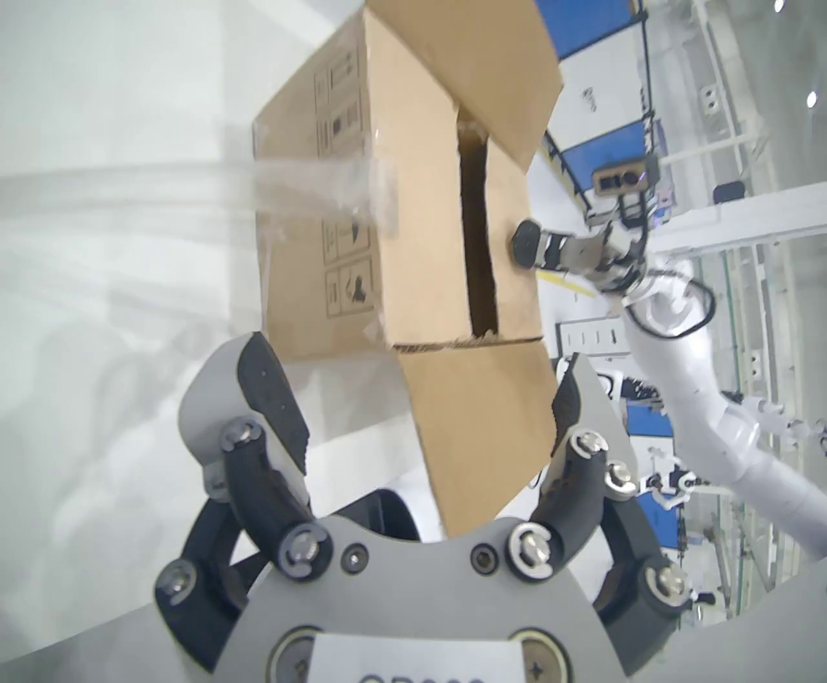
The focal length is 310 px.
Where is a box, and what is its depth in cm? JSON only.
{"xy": [449, 93], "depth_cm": 27.1}
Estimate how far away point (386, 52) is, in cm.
20.4
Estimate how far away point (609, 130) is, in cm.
321.2
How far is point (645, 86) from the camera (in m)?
2.612
